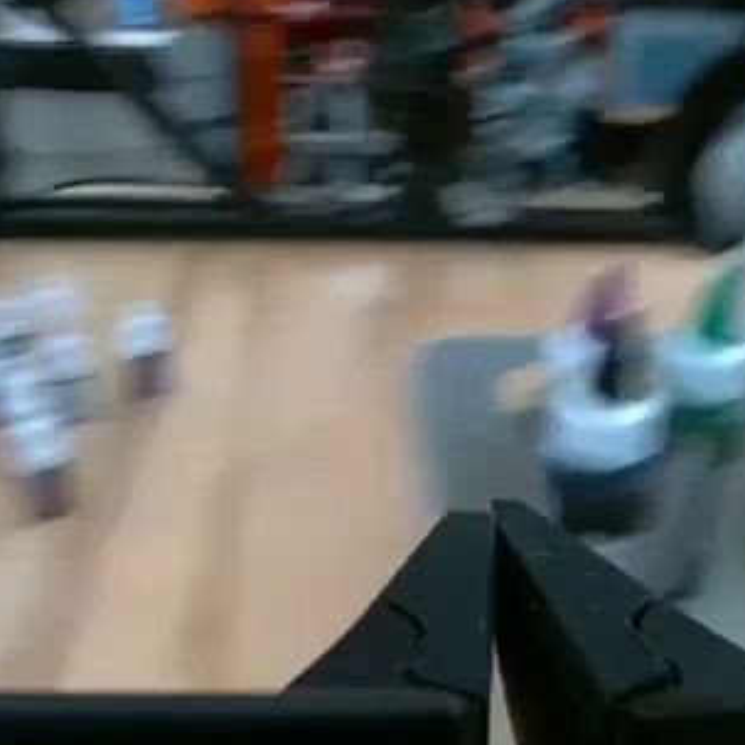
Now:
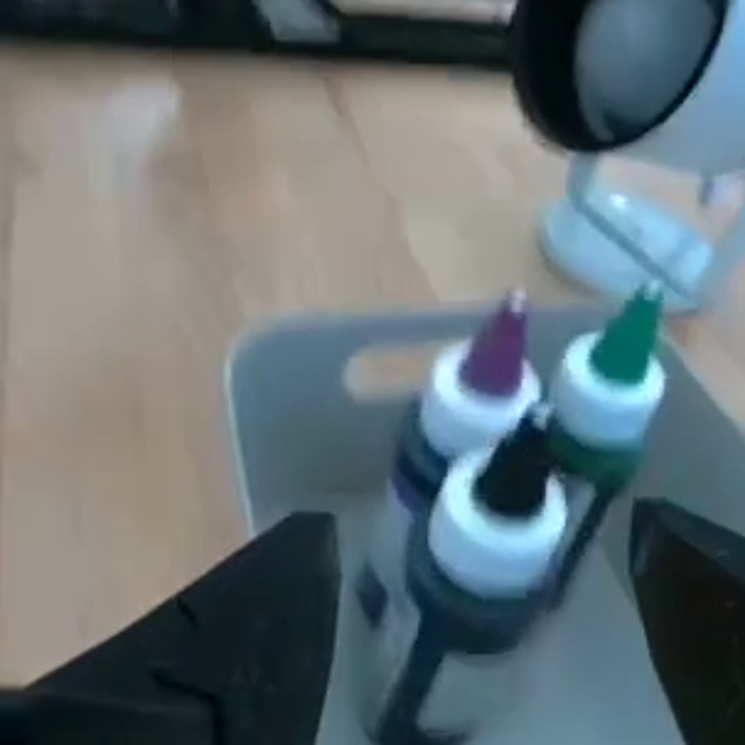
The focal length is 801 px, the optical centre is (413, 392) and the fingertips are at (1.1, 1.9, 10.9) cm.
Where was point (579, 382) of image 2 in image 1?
[685, 350]
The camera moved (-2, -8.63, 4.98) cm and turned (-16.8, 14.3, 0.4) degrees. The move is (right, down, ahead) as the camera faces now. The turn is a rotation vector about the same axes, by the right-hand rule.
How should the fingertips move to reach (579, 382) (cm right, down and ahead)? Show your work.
Match in image 1: (685, 350)
Lens distortion: small
With the camera's turn undone = (685, 350) rotated by (16.8, -14.3, -0.4) degrees = (482, 110)
Disparity in y = 110 − 382 = -272 px
Pixels from centre = 110 − 392 = -282 px
Depth = (focal length × move down − pixels from centre × move ahead) ÷ disparity = (801 × (-8.63) − (-282) × 4.98) ÷ (-272) = (-6912.63 − (-1404.36)) ÷ (-272) = -5508.27 ÷ (-272) = 20.3 cm
Right of the camera = (x − centre x) × depth ÷ focal length = (579 − 413) × 20.3 ÷ 801 = 4.2 cm
Down from the camera = (y − centre y) × depth ÷ focal length = (382 − 392) × 20.3 ÷ 801 = -0.3 cm
From the fingertips = (right, down, depth) − fingertips = (4.2, -0.3, 20.3) − (1.1, 1.9, 10.9) = (3.1, -2.2, 9.4) cm
Would the fingertips close on that exact spot? no
